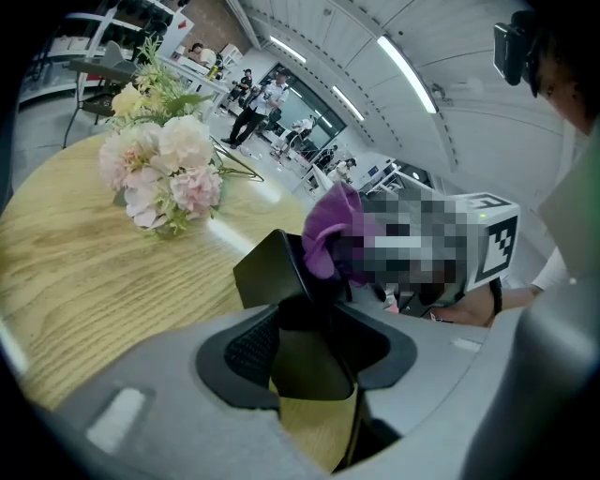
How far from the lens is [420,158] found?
277.0 cm

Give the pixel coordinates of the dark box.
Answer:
[267, 273]

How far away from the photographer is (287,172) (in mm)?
3558

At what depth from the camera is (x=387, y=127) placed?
10.046 ft

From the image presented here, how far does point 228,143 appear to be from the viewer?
83.37 inches

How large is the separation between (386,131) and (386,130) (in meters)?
0.06

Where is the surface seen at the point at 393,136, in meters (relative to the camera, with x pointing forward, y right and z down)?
(3.209, 2.670, -2.984)

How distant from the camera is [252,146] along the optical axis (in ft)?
9.65

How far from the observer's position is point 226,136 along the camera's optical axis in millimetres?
2257

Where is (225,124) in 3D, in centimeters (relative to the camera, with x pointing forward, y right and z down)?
(266.5, -189.0, -279.1)

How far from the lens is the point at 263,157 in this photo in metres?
3.05

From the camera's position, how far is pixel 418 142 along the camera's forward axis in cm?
244.0
